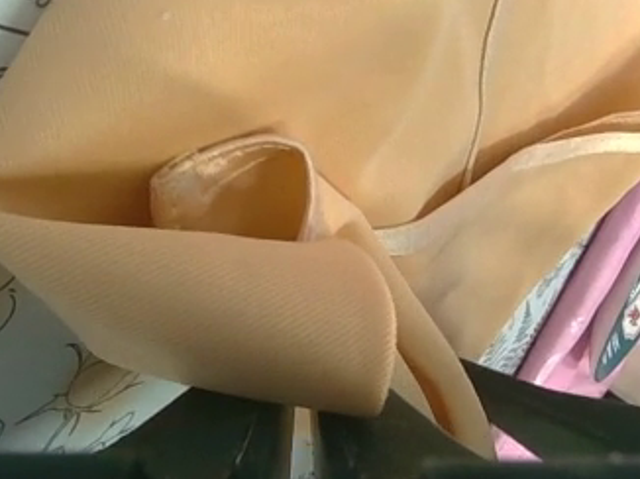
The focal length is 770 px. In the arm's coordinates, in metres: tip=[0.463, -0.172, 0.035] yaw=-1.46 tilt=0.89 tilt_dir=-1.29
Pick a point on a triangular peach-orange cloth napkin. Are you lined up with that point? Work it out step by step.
Triangular peach-orange cloth napkin: pixel (372, 46)
Where the gripper would land if lowered vertically: (254, 295)
Gap right in the image: about 0.031 m
Gap up in the image: about 0.044 m
Image right, in the arm's axes = (cos(yaw), sin(yaw)) = (cos(-1.46), sin(-1.46)) = (0.111, -0.994)
Image up, in the arm's axes = (-sin(yaw), cos(yaw)) = (0.994, 0.111)
Move = gap right * image right + gap up * image up = 0.031 * (0.111, -0.994) + 0.044 * (0.994, 0.111) = (0.047, -0.026) m
Goal = tip + move = (0.463, -0.172) + (0.047, -0.026) = (0.510, -0.198) m
Distance to move = sqrt(0.047^2 + (-0.026)^2) = 0.054 m
Lined up (within 0.02 m)? 0.054 >= 0.02, so no
